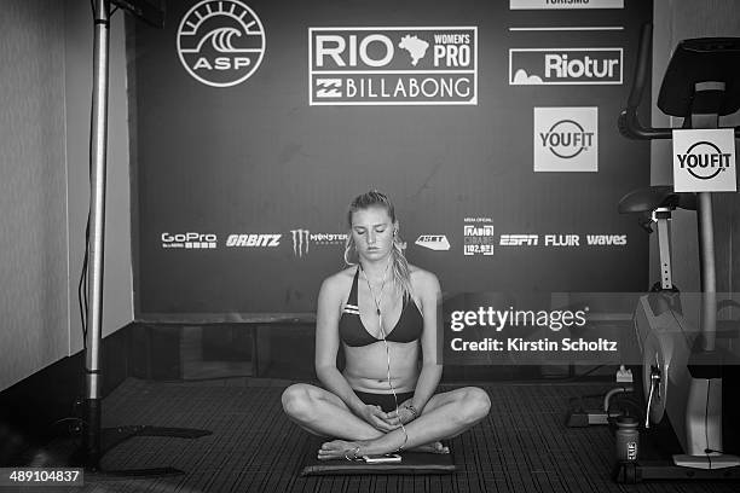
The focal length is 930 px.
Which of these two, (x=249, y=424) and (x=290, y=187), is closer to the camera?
(x=249, y=424)

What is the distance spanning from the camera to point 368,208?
10.9ft

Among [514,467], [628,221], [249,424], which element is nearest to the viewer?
[514,467]

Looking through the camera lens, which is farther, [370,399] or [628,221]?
[628,221]

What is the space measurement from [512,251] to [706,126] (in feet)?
5.22

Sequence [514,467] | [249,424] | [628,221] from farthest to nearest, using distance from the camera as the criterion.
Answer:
[628,221] → [249,424] → [514,467]

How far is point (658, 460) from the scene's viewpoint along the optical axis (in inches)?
124

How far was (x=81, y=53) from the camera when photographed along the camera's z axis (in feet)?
13.9

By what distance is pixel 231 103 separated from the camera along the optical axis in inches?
184

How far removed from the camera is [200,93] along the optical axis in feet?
15.3

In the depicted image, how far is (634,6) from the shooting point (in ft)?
15.0

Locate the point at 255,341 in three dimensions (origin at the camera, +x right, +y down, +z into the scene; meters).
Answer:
(-0.59, 0.49, 4.77)

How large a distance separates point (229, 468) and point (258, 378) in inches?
57.9

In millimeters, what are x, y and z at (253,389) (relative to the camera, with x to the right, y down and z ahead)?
(-584, 718, 4660)

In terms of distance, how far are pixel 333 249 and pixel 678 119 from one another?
1827 millimetres

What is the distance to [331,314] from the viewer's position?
3422mm

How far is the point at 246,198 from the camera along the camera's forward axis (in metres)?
4.70

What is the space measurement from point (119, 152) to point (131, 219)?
35 cm

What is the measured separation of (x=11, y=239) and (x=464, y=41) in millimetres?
2345

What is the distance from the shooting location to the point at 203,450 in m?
3.54

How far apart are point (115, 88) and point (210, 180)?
25.2 inches

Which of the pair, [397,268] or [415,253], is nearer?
[397,268]

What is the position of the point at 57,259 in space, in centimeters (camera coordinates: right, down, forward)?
(-133, 5, 395)
